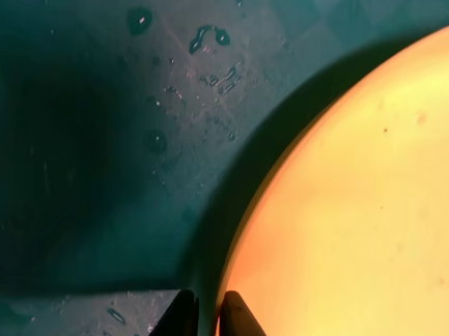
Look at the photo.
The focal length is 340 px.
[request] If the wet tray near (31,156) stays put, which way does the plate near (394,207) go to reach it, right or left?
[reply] left
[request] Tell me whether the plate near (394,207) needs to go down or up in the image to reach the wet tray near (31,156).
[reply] up
